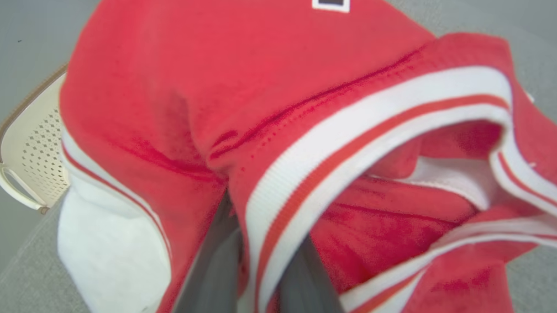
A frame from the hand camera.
Operator: In the actual world, the surface at (x=524, y=308) is how far from the surface at (x=465, y=10)?
1. 24.8 centimetres
2. 49.1 centimetres
Robot: 1.
Operator: How far from the camera would you say the surface at (x=465, y=10) is?
1. 25.5 centimetres
2. 89.3 centimetres
3. 47.8 centimetres
Robot: 1.
Operator: The surface at (x=448, y=11) is how far from the surface at (x=526, y=268)?
1. 22.1 centimetres
2. 5.0 centimetres
3. 10.5 centimetres
Robot: 1.
Operator: Camera-to-surface at (x=455, y=15) range?
1. 25.2 centimetres
2. 16.4 centimetres
Robot: 1.
Operator: depth check: the surface at (x=448, y=11) vs the surface at (x=524, y=308), which is farther
1. the surface at (x=448, y=11)
2. the surface at (x=524, y=308)
Robot: 1.
Operator: Estimate the distance between the camera and the surface at (x=526, y=268).
1. 32.1 centimetres
2. 15.1 centimetres
3. 7.1 centimetres
4. 3.3 centimetres
Robot: 2.
